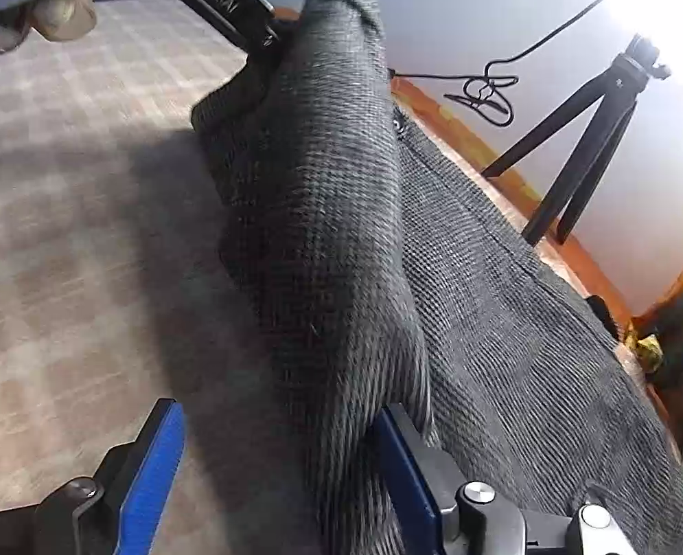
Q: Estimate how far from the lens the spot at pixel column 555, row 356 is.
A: 0.197 metres
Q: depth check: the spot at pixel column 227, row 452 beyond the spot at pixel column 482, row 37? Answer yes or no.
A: no
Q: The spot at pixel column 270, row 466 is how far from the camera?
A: 0.140 metres
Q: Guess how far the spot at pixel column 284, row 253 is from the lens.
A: 0.129 metres
